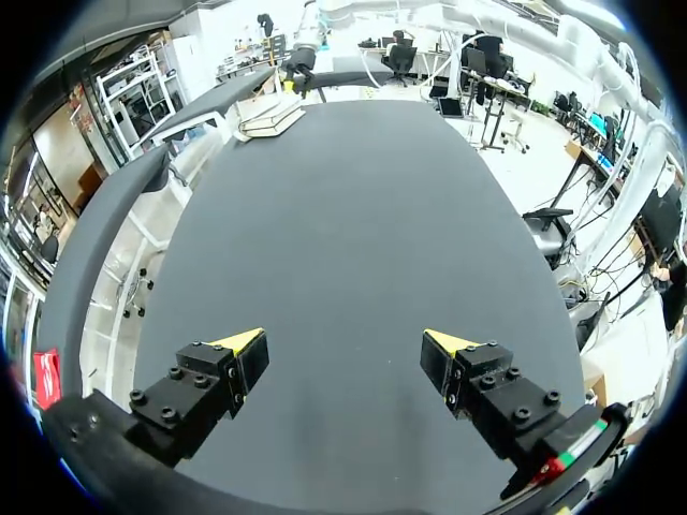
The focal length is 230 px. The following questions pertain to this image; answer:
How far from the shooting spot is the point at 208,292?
0.297 metres

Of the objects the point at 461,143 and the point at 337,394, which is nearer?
the point at 337,394

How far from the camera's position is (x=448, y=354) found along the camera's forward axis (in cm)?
7.9

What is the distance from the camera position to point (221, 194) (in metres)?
0.430

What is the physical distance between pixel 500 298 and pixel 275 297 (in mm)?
310

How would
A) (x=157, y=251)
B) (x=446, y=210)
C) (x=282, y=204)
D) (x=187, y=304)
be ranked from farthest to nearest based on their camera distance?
(x=157, y=251)
(x=282, y=204)
(x=446, y=210)
(x=187, y=304)

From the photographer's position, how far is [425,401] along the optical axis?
0.200 metres

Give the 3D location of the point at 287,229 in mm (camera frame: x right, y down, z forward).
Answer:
(-89, -42, 354)

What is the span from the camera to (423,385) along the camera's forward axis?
0.211m

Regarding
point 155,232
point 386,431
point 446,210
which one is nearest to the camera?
point 386,431

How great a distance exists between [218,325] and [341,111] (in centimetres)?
70.3

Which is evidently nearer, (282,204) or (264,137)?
(282,204)

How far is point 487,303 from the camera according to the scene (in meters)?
0.257

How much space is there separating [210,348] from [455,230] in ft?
1.157

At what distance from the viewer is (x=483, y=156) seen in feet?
5.742

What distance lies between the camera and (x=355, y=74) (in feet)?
3.707

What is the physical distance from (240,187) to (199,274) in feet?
0.699

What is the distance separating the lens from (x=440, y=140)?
0.500 m

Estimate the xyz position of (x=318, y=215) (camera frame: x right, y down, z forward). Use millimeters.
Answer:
(-41, -66, 367)

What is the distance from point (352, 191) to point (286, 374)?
0.311 meters

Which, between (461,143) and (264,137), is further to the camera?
(264,137)

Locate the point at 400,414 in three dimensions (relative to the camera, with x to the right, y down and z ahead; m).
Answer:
(0.062, 0.172, 0.195)

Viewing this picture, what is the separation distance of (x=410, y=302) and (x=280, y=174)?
359 mm
